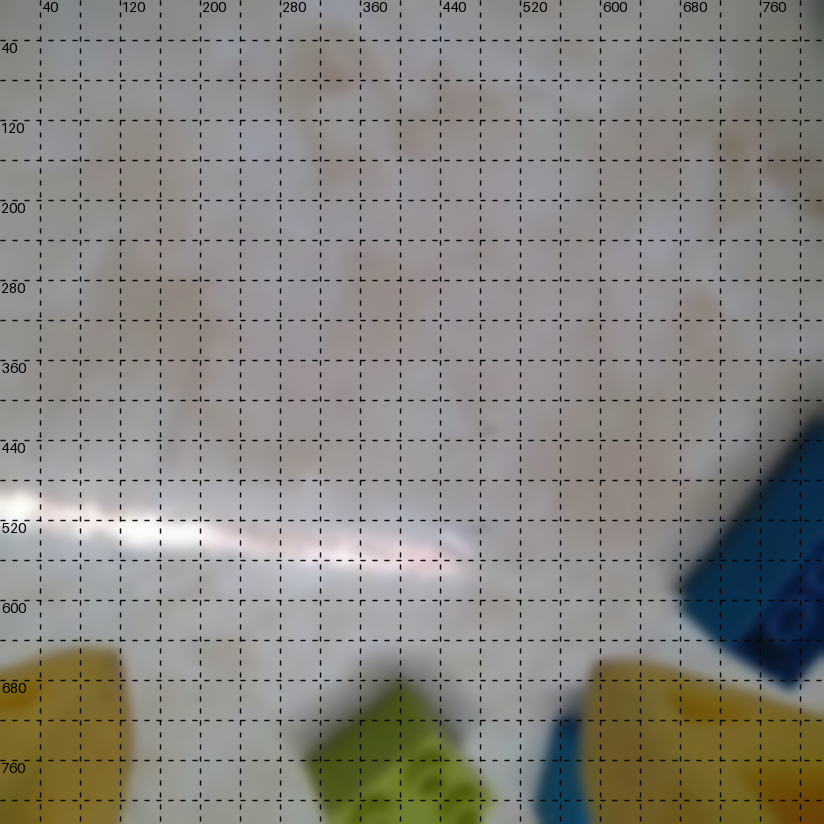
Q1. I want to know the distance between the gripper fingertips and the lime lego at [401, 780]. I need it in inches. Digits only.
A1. 5.6

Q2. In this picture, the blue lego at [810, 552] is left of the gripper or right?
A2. right

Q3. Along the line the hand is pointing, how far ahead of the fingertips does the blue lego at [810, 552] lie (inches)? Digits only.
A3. 4.8

